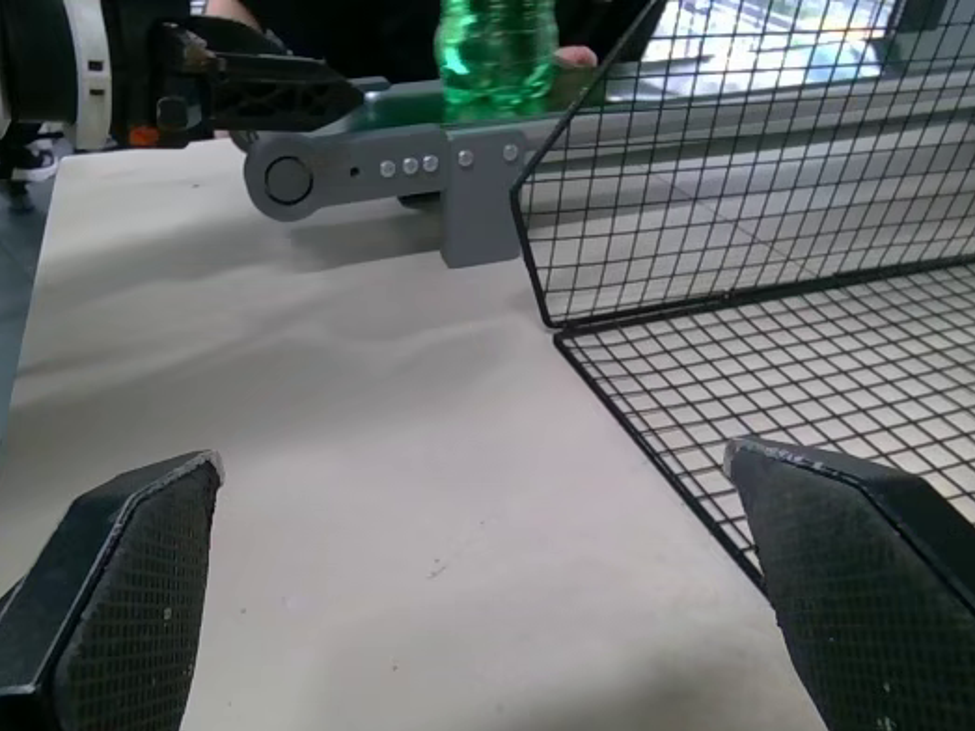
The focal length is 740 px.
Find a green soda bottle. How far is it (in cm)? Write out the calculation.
Position in the image: (494, 45)
Opposite edges: (437, 55), (552, 55)
Apparent span = 552 - 437 = 115 px
True span ≈ 5.9 cm
Depth = focal length · true span / apparent span = 740 · 5.9 / 115 = 38.0 cm
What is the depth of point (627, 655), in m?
0.195
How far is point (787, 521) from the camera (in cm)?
8.9
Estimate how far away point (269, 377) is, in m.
0.317
